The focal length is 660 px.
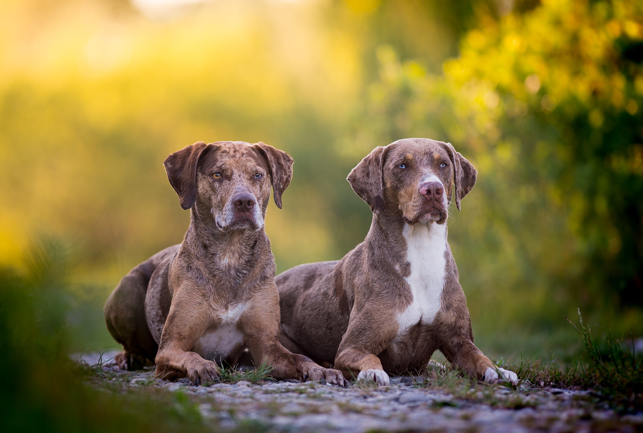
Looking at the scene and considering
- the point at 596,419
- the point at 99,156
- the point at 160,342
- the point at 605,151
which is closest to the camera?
the point at 596,419

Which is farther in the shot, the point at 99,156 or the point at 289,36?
the point at 99,156

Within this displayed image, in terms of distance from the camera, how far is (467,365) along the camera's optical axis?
5655 mm

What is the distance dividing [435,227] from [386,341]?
1.13 m

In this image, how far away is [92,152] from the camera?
26.5m

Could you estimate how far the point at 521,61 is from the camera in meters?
13.4

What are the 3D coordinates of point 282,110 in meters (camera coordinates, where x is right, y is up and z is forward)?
(-1.21, 3.32, 20.62)

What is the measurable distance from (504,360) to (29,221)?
5.20m

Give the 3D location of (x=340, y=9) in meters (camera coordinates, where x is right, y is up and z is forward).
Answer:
(0.57, 6.23, 19.80)

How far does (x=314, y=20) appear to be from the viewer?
2049 cm

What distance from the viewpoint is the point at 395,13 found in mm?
19128

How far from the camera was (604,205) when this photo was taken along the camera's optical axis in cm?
1246

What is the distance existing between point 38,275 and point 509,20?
11.8m

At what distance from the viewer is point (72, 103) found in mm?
25824

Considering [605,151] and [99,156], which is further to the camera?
[99,156]

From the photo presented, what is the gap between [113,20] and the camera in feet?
89.2

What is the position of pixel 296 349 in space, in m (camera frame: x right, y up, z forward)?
(-0.27, -1.43, 7.07)

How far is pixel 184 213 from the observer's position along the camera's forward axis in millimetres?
26739

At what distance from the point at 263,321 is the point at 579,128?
30.1 ft

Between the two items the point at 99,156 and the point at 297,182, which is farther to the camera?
the point at 99,156

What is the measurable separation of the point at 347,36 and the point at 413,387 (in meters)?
15.9

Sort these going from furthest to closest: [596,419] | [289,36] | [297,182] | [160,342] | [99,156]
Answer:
[99,156], [289,36], [297,182], [160,342], [596,419]

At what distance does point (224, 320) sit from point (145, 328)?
1654 millimetres
